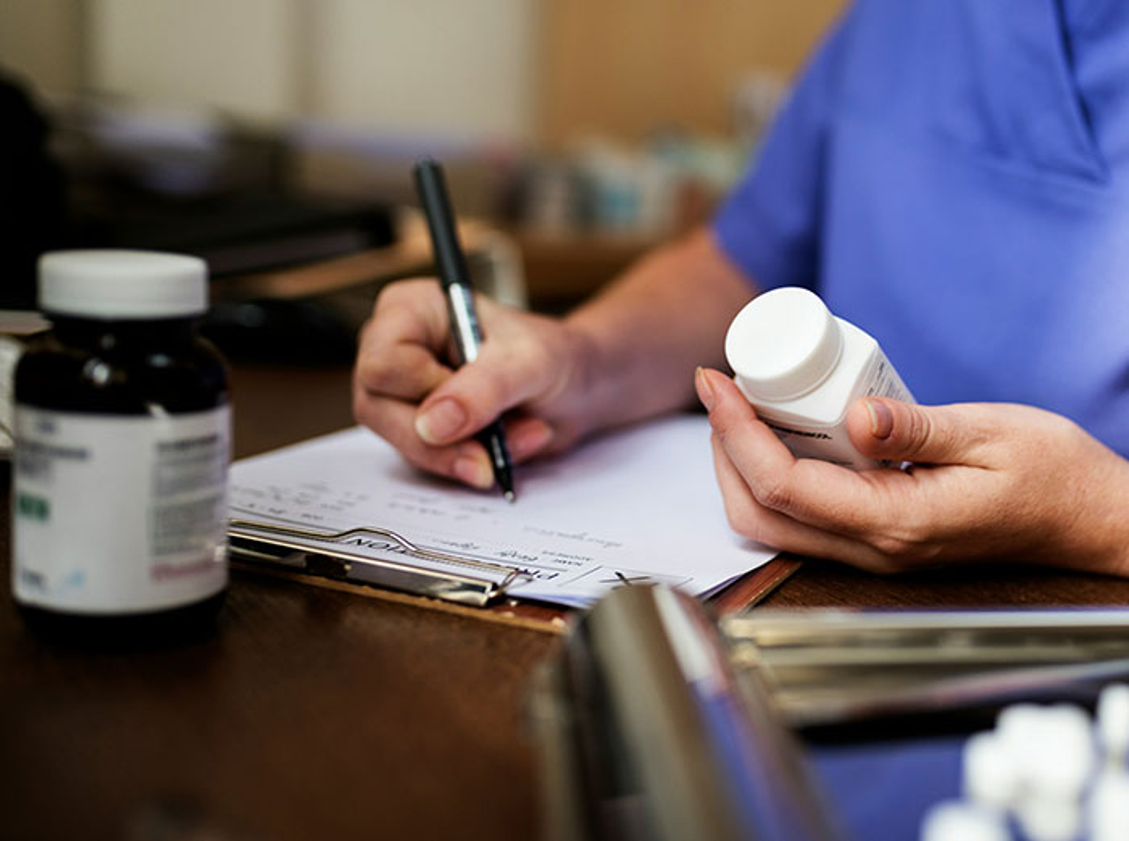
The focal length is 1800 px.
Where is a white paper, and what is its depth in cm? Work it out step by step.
Pixel: (550, 517)
Edge pixels: (231, 488), (773, 551)
Size in pixels = √((773 − 231)² + (551 − 488)²) = 546 px
Actual size ≈ 21.7 cm
Depth = focal length × actual size / size in pixels = 1800 × 21.7 / 546 = 71.5 cm
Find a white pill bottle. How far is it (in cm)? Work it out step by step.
Pixel: (808, 372)
Edge pixels: (749, 302), (884, 465)
Size in pixels = √((884 − 749)² + (465 − 302)²) = 212 px
Actual size ≈ 7.3 cm
Depth = focal length × actual size / size in pixels = 1800 × 7.3 / 212 = 62.0 cm
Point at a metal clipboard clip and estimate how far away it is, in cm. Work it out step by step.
Pixel: (366, 565)
Edge pixels: (228, 536), (508, 585)
Size in pixels = √((508 − 228)² + (585 − 536)²) = 284 px
Actual size ≈ 9.9 cm
Depth = focal length × actual size / size in pixels = 1800 × 9.9 / 284 = 62.7 cm
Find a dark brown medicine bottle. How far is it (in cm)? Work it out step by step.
Pixel: (121, 451)
Edge pixels: (115, 638), (124, 251)
Size in pixels = √((124 − 115)² + (638 − 251)²) = 387 px
Actual size ≈ 11.4 cm
Depth = focal length × actual size / size in pixels = 1800 × 11.4 / 387 = 53.0 cm
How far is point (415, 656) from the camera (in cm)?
56.7
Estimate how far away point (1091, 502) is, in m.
0.68
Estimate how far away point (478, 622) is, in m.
0.60
